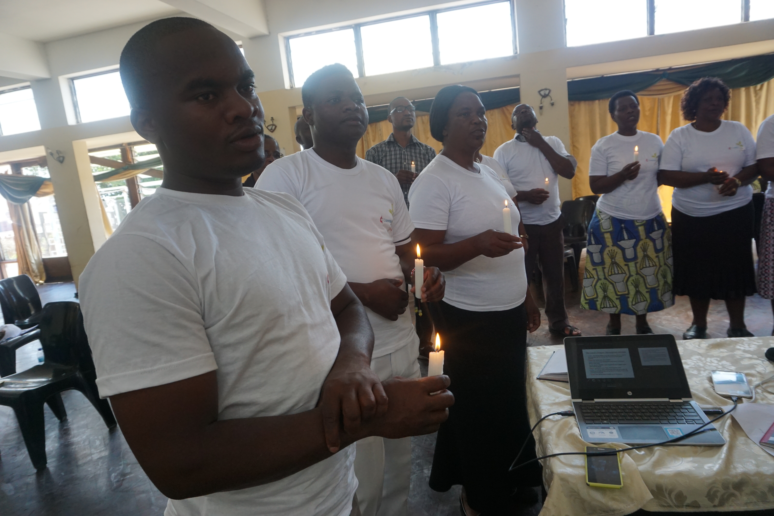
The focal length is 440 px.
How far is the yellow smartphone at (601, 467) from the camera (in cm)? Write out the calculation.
Opposite edges: (603, 447), (603, 487)
Actual span across the view: about 8.5 cm
Apparent span = 487 - 447 = 40 px
Depth = focal length * actual span / apparent span = 440 * 8.5 / 40 = 93.5 cm
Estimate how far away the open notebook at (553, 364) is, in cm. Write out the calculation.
Opposite edges: (558, 349), (558, 381)
Actual span across the view: about 9.9 cm
Apparent span = 381 - 349 = 32 px
Depth = focal length * actual span / apparent span = 440 * 9.9 / 32 = 136.1 cm
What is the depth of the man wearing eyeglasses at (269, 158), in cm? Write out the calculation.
Opposite edges: (273, 137), (251, 187)
Actual span across the view: about 39.2 cm
Apparent span = sqrt((273 - 251)^2 + (187 - 137)^2) = 55 px
Depth = focal length * actual span / apparent span = 440 * 39.2 / 55 = 313.6 cm
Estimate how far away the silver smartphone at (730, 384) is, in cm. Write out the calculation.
Opposite edges: (713, 386), (751, 389)
Actual span across the view: about 10.5 cm
Apparent span = sqrt((751 - 713)^2 + (389 - 386)^2) = 38 px
Depth = focal length * actual span / apparent span = 440 * 10.5 / 38 = 121.6 cm
